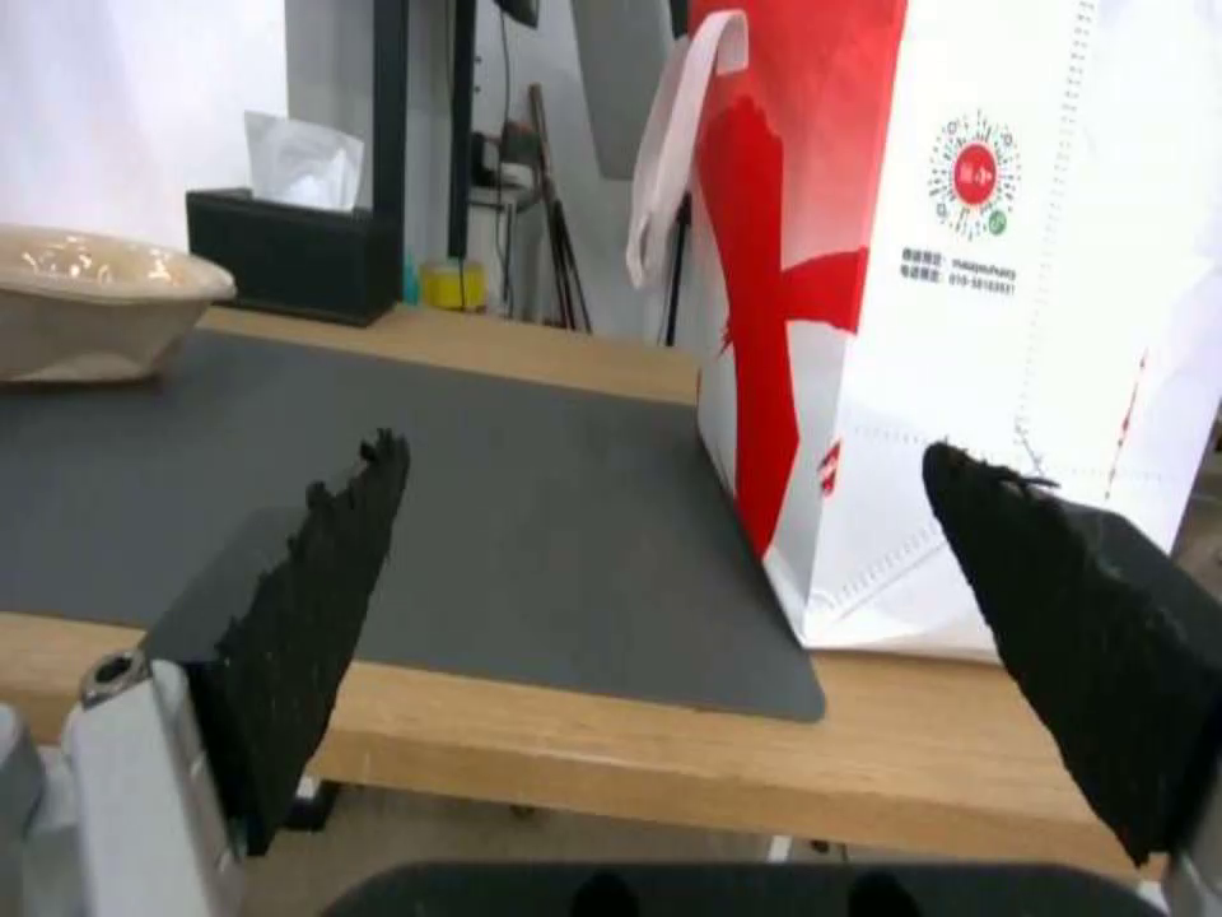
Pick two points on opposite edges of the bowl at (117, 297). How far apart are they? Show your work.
Real size ≈ 11.8 cm
Edges: (117, 237), (117, 381)
Apparent size = 381 − 237 = 144 px
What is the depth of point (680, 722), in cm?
32.3
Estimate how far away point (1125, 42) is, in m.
0.288
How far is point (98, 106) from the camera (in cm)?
81.4
